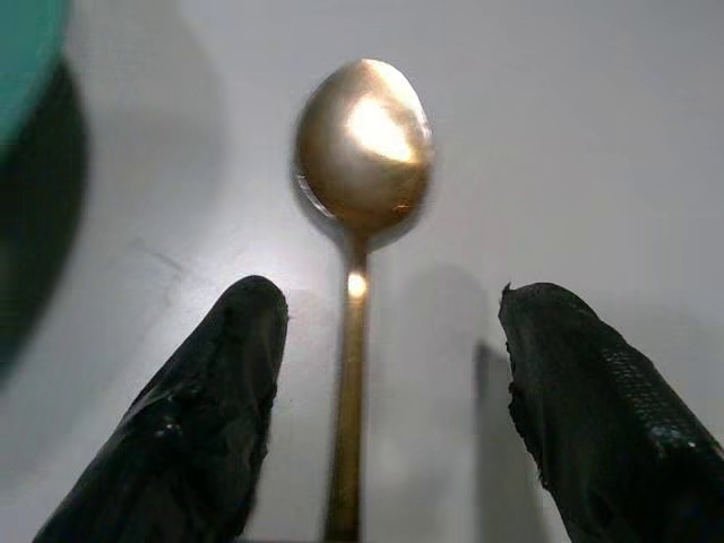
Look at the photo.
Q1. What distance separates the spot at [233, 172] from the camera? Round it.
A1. 0.12 m

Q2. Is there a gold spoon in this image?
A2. yes

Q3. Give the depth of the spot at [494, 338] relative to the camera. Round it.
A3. 0.11 m

